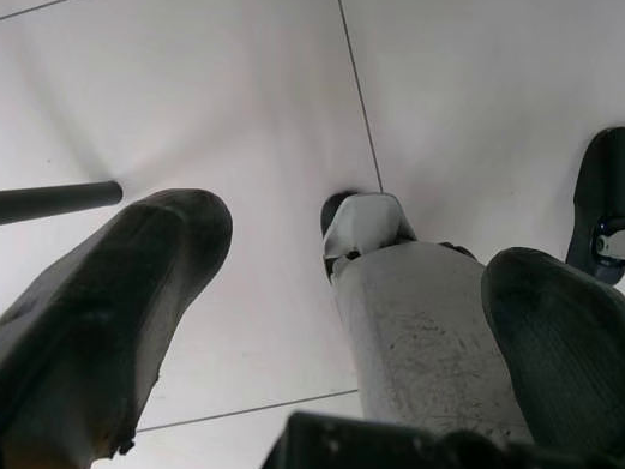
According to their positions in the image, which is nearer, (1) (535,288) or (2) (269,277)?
(1) (535,288)

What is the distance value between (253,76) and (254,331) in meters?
0.314

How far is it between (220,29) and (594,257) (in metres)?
0.509

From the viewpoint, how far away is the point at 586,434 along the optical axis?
6.8 cm

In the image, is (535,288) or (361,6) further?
(361,6)

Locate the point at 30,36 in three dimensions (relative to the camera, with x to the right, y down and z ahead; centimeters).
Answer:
(-33.4, -23.5, 58.4)

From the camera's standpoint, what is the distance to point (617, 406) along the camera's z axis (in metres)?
0.065

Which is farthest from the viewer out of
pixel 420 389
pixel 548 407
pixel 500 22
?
pixel 500 22

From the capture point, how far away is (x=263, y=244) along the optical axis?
23.72 inches

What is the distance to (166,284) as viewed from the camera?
2.87 inches

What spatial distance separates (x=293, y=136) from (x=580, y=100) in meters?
0.329

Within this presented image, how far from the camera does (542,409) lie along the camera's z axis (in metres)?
0.079

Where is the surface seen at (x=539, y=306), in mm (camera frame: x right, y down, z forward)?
(39, 12, 83)

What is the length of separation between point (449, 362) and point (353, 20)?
507 mm

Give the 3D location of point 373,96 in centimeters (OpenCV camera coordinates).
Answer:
(7.1, -15.9, 56.2)

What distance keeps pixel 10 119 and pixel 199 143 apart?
9.46 inches

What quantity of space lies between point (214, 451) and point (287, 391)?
137 mm

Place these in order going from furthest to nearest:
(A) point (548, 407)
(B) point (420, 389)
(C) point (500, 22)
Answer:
(C) point (500, 22) → (B) point (420, 389) → (A) point (548, 407)

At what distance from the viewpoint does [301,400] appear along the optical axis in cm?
63.1

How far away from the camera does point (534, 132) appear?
0.554 metres

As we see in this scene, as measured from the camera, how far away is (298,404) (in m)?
0.632

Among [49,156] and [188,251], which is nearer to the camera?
[188,251]

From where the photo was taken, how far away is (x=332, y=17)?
55.1 cm
